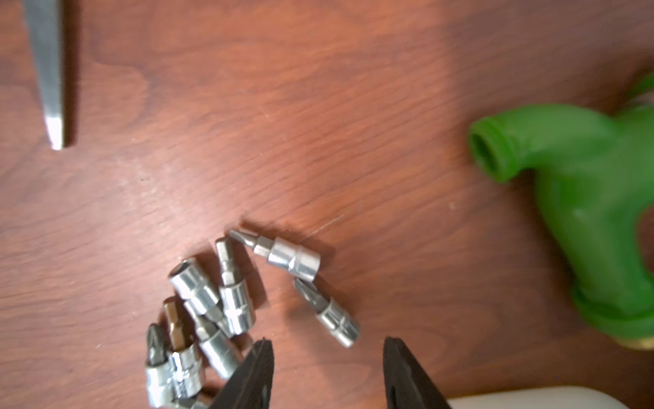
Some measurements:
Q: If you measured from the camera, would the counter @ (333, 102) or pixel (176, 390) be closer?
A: counter @ (333, 102)
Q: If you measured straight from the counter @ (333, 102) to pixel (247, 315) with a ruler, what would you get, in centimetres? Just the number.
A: 7.9
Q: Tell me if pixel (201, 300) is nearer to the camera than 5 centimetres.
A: no
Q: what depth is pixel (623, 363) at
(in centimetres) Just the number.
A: 13.1
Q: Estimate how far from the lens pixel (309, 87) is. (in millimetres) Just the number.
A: 83
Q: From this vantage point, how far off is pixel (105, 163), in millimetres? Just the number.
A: 86
